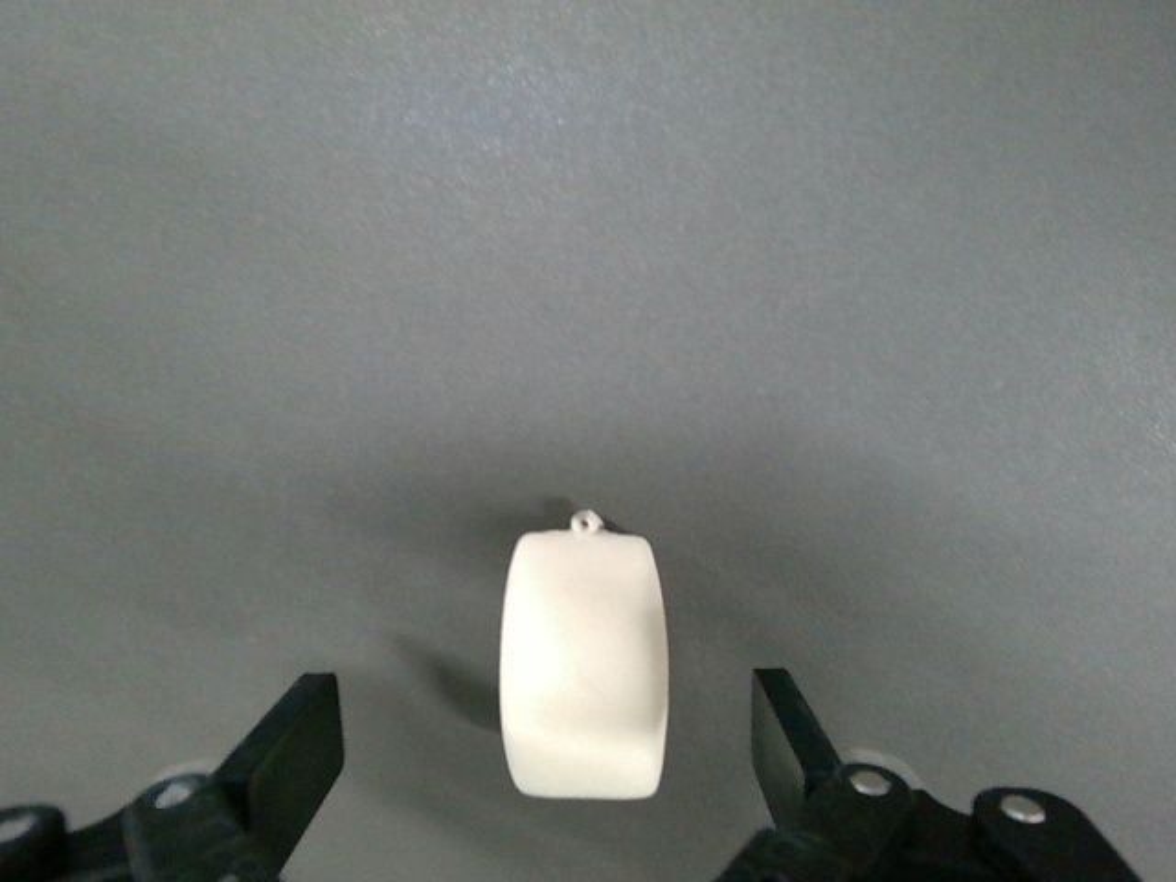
The range from the camera to the bun is 14.4 centimetres.
The width across the bun works out to 3.5 centimetres.
From one end to the other, the bun is roughly 6.5 centimetres.
